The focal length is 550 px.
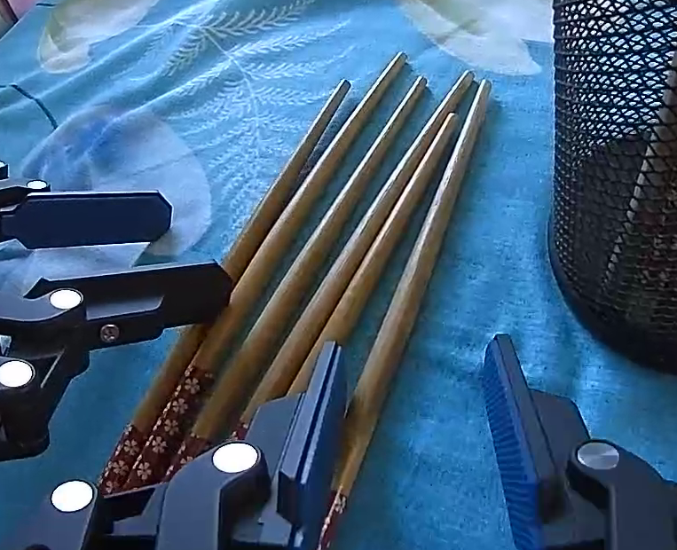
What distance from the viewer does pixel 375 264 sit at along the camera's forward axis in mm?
149

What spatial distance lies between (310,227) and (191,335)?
0.161 ft

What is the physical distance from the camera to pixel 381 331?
0.137m

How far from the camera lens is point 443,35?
0.210 metres

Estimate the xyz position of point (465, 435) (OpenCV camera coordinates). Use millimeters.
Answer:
(28, 37, 119)

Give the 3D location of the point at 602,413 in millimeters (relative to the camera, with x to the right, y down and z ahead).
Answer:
(59, 33, 111)

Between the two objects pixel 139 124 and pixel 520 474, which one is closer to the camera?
pixel 520 474

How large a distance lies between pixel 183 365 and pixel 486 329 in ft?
0.272

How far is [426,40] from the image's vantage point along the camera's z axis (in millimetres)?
210

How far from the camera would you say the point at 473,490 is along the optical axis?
0.366 ft

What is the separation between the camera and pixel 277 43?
0.238 m

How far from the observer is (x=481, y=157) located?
0.165 meters

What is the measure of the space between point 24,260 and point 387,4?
0.201 metres

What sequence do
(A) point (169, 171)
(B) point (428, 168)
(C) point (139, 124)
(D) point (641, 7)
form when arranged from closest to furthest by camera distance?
1. (D) point (641, 7)
2. (B) point (428, 168)
3. (A) point (169, 171)
4. (C) point (139, 124)

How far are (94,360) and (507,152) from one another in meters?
0.149

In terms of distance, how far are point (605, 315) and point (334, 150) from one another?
103mm

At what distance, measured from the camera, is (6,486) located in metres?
0.146

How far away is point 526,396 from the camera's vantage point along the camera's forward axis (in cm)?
9.5

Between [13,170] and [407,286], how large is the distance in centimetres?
23.2

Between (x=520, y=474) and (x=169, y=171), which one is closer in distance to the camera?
(x=520, y=474)

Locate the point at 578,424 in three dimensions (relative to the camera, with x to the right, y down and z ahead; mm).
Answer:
(42, 28, 88)

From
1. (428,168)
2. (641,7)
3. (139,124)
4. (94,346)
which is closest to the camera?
(641,7)

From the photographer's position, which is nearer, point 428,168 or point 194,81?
point 428,168
